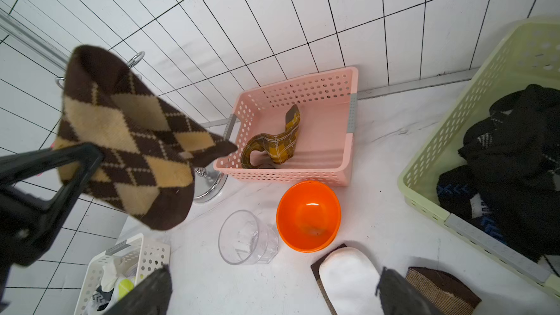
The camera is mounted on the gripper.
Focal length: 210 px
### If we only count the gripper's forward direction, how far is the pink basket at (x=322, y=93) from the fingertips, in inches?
16.9 inches

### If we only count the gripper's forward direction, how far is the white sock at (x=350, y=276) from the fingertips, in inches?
6.1 inches

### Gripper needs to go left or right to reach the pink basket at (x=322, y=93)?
right

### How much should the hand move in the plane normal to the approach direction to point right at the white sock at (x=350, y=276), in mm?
right 113 millimetres; down 207 millimetres

